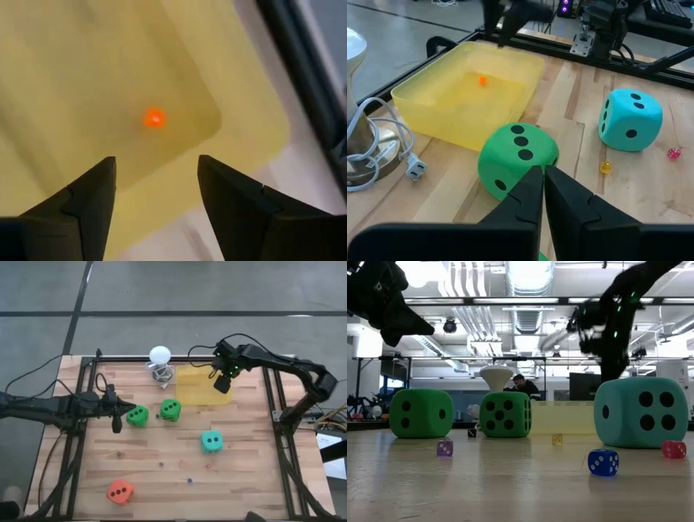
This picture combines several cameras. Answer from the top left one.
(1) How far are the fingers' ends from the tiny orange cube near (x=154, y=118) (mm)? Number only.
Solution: 107
